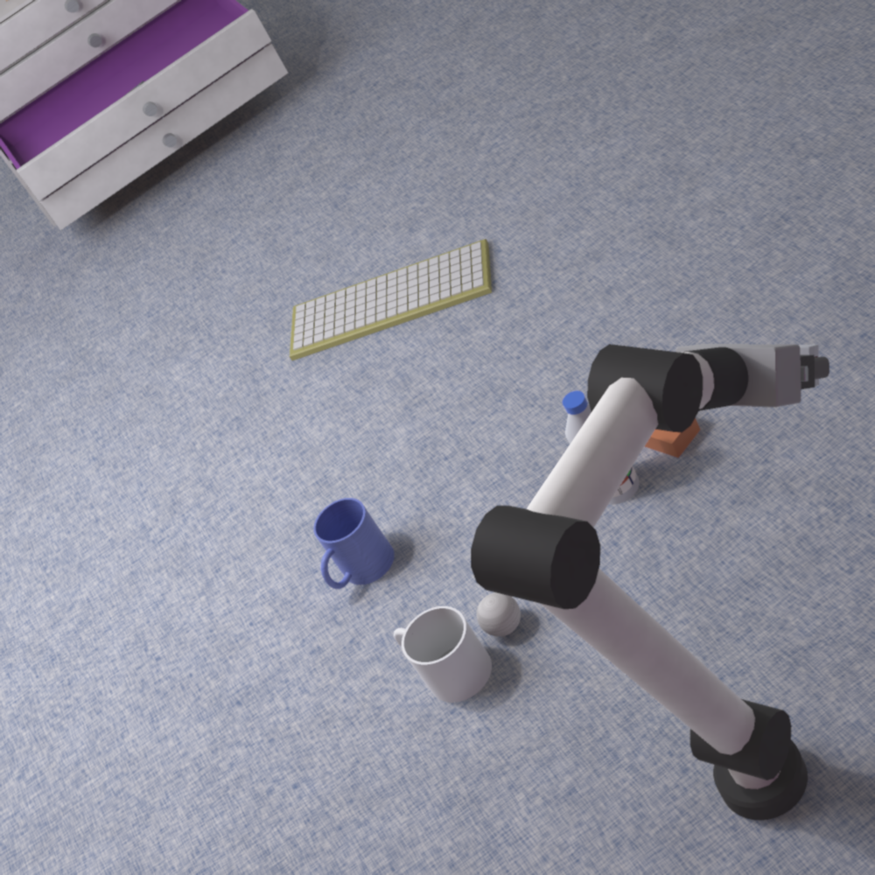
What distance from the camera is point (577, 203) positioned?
2.601m

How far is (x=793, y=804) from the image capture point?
1.707 m

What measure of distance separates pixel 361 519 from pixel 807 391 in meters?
0.636

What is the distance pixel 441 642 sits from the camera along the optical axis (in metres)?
2.046

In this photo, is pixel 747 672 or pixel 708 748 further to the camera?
pixel 747 672

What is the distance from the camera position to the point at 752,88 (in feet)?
8.589

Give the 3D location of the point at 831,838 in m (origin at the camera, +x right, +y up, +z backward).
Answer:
(0.417, -0.425, -1.672)

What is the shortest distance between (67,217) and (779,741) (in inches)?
75.05

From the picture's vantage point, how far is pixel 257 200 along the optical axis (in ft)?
9.896

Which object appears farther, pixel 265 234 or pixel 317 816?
pixel 265 234

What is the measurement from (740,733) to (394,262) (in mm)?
1291

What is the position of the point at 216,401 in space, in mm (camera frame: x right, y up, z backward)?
(-369, 61, -2638)

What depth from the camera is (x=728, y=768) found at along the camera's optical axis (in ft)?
5.519

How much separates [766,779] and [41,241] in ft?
6.946

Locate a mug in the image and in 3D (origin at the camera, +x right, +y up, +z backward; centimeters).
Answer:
[352, 543], at (-11.6, -14.5, -215.0)

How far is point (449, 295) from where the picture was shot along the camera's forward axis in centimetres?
254.6

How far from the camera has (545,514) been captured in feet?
4.344

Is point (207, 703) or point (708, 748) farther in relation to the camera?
point (207, 703)
